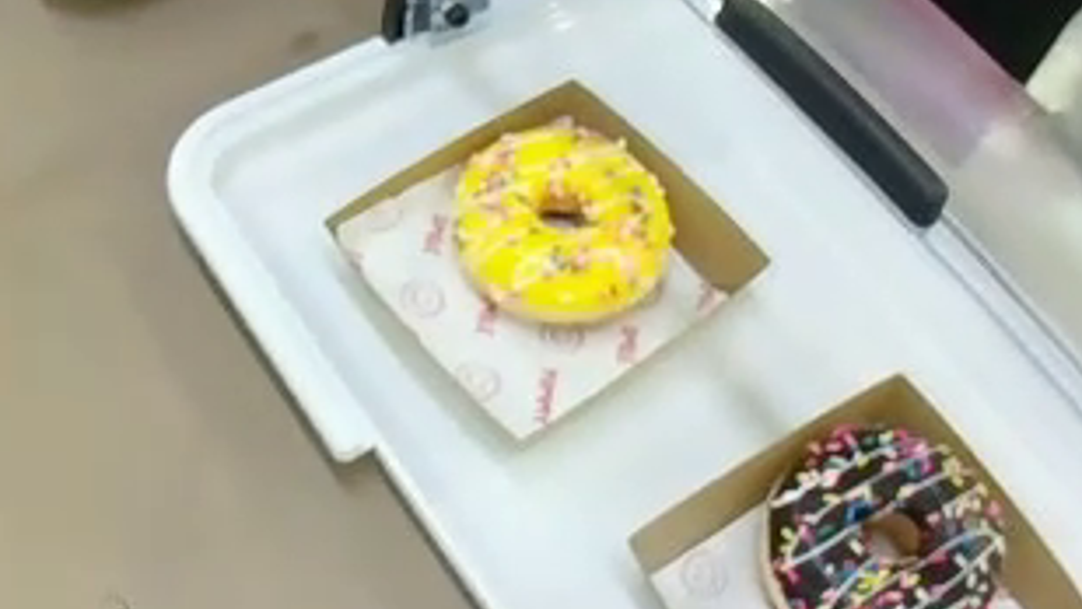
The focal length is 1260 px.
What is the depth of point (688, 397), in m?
0.518
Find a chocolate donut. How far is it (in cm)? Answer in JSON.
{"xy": [891, 537], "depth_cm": 45.4}
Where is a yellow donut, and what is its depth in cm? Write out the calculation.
Location: (565, 229)
Edge pixels: (456, 222), (670, 222)
Size in the image = 670 − 456 = 214 px
True size ≈ 9.1 cm
Depth = focal length × true size ÷ size in the image = 1260 × 9.1 ÷ 214 = 53.6 cm
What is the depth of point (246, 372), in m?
0.519
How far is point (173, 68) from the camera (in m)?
0.607
